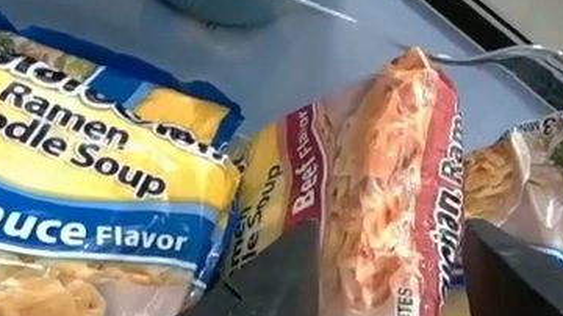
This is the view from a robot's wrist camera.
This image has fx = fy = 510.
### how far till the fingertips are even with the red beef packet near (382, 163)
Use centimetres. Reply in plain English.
Ignoring sideways offset, the red beef packet near (382, 163) is ahead of the fingertips along the approach axis by 4.0 cm.

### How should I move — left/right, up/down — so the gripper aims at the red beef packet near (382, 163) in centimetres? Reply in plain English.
Centering the claw on the red beef packet near (382, 163) means moving it 0.4 cm to the left and 0.4 cm up.

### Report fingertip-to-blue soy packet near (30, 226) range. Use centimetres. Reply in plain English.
The blue soy packet near (30, 226) lies roughly 10.0 cm from the fingertips.

